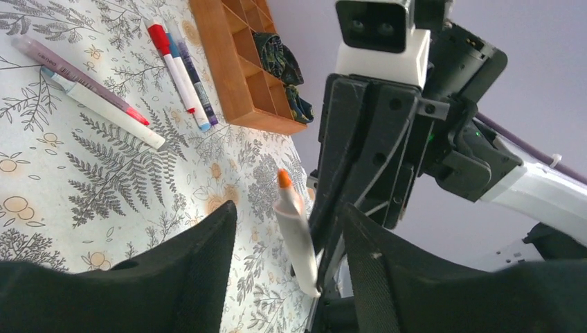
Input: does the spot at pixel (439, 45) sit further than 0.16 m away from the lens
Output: yes
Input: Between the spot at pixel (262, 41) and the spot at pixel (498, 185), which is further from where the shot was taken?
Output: the spot at pixel (262, 41)
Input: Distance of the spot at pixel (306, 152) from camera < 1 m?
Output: yes
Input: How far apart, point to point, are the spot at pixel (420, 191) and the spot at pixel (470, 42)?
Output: 0.579 m
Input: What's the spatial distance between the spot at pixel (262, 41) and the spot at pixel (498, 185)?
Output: 0.425 m
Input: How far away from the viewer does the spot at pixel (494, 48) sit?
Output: 0.220 m
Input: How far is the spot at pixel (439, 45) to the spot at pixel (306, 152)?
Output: 0.531 m
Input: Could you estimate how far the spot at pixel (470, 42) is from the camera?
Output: 0.215 m
